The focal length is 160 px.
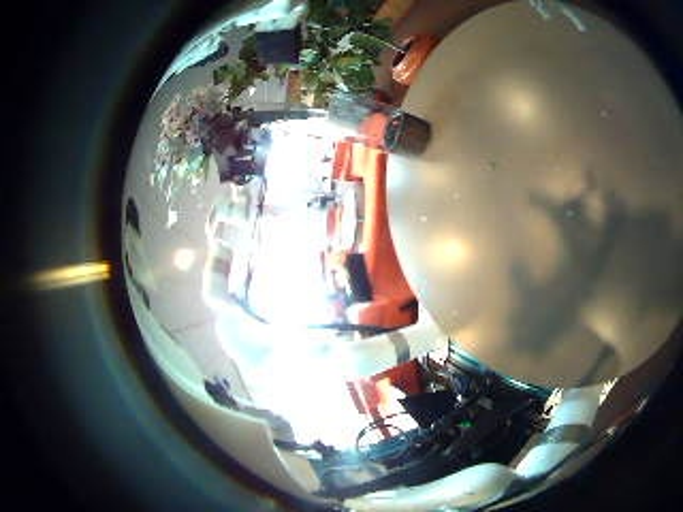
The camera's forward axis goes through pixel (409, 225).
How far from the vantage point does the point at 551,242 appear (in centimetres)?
17.3

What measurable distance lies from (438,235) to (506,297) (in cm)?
19.2

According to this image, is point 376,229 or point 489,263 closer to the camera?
point 489,263

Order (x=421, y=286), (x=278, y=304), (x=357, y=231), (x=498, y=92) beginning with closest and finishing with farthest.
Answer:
(x=498, y=92) < (x=421, y=286) < (x=357, y=231) < (x=278, y=304)

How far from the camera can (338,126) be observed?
278mm

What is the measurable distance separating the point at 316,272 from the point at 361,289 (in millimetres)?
3866

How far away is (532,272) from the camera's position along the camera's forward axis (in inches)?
7.60

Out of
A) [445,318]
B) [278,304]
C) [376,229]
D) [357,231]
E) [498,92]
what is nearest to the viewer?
[498,92]

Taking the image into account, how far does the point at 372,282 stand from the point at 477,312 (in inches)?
35.85

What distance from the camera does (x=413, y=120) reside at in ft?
1.156

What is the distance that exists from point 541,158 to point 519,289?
0.198 m

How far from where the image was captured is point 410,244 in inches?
17.90

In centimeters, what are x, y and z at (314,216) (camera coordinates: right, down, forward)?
(-289.9, -27.1, 440.9)

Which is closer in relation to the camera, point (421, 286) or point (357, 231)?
point (421, 286)

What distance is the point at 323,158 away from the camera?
4.394 meters

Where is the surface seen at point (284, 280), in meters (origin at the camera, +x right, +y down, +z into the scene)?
(-3.373, 1.483, 3.466)

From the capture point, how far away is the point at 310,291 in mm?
3738

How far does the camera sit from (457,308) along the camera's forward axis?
30.5cm

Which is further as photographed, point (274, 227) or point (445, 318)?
point (274, 227)

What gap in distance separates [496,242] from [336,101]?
41.3 cm

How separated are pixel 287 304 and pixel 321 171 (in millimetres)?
3939

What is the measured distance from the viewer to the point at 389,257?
107.6cm

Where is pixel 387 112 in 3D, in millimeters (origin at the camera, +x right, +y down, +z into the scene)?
(-53, -263, 320)
